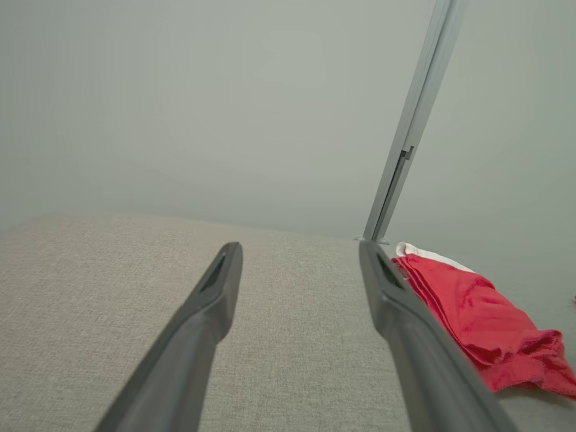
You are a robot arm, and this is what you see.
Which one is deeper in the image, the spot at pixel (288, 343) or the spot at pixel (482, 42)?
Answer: spot at pixel (482, 42)
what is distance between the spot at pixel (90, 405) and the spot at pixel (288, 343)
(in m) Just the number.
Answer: 0.150
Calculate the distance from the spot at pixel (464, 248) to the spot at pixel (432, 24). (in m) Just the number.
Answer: 0.600
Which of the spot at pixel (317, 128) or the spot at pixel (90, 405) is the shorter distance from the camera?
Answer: spot at pixel (90, 405)
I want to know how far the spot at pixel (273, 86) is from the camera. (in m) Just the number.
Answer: 0.634
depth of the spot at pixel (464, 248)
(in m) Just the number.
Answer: 0.839
